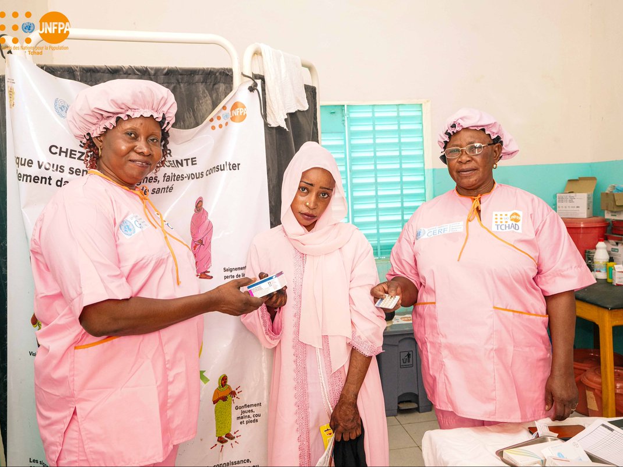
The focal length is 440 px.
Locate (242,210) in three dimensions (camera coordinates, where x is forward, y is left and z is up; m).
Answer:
(1.96, 0.30, 0.10)

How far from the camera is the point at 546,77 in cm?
352

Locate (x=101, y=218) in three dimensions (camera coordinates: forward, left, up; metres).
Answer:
(1.26, 0.59, 0.04)

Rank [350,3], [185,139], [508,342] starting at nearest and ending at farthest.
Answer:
[508,342], [185,139], [350,3]

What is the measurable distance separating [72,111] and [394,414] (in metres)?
2.78

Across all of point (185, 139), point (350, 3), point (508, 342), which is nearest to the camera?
point (508, 342)

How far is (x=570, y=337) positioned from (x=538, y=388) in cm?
23

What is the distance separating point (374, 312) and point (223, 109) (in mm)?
1071

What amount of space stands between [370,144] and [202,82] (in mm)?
1764

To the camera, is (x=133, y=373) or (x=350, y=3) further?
(x=350, y=3)

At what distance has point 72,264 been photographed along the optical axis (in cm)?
119

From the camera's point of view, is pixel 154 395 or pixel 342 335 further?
pixel 342 335

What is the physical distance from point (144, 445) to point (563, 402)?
1439 mm

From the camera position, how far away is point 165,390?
1.35 m

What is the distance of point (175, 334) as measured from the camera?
4.60 ft

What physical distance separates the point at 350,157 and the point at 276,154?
1.53m

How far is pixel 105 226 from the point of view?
4.13ft

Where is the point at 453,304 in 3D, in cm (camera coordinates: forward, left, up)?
(168, -55, -27)

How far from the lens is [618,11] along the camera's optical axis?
319 centimetres

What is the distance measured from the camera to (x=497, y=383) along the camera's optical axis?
161cm

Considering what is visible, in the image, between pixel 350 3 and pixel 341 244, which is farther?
pixel 350 3

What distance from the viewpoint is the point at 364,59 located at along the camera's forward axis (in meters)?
3.37

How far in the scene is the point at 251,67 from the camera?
6.35 feet
